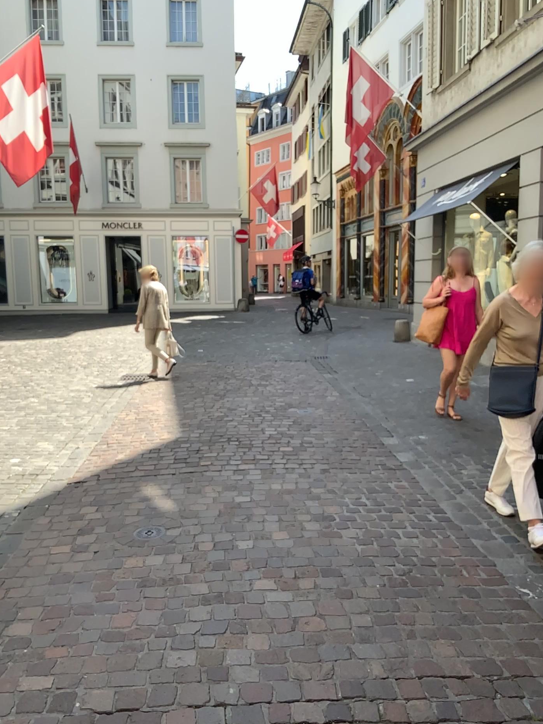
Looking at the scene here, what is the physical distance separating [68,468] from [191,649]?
2633 mm

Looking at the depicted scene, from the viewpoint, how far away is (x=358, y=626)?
2.67m

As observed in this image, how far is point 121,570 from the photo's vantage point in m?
3.17

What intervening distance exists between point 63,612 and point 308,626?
110cm

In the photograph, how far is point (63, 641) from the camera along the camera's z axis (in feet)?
8.52

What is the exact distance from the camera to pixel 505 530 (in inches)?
147

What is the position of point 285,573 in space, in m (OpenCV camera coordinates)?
(0.07, 1.05, 3.11)

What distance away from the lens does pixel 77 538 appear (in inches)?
140

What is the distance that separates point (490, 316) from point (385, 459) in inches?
66.3

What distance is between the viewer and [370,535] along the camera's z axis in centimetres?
357

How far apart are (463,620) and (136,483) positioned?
8.15ft

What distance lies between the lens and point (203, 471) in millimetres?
4684

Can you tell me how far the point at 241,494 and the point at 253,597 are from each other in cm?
131

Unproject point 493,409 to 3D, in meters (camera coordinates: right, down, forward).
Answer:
(1.26, 0.27, 3.57)

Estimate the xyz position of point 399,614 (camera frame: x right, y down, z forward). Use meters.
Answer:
(0.56, 1.11, 2.77)

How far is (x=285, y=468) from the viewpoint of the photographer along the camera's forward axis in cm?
473

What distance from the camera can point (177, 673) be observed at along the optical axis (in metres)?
2.37

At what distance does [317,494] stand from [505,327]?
160cm
